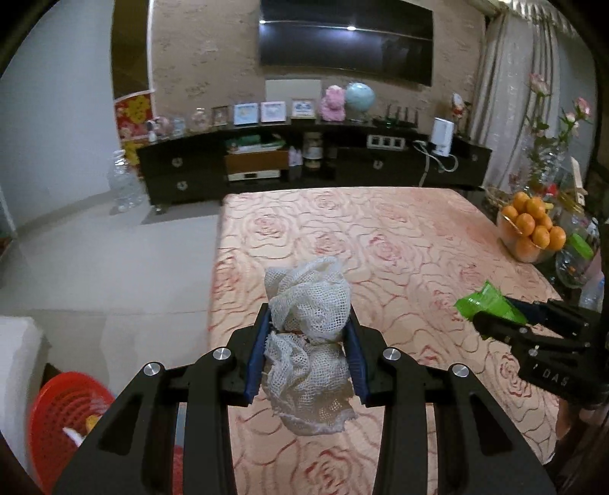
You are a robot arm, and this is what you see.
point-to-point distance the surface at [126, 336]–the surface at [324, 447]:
31.8 in
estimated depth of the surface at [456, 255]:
14.6 in
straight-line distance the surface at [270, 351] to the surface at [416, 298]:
10.5 in
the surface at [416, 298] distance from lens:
11.7 in
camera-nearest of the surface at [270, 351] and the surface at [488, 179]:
the surface at [270, 351]
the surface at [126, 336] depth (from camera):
24.5 in
